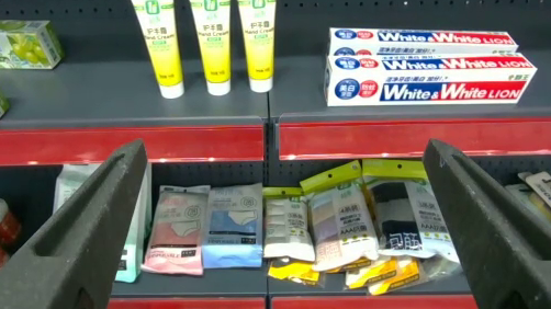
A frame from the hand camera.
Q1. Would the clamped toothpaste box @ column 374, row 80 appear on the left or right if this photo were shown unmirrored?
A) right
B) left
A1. A)

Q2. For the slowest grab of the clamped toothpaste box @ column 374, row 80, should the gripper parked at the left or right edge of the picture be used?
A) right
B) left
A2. B)

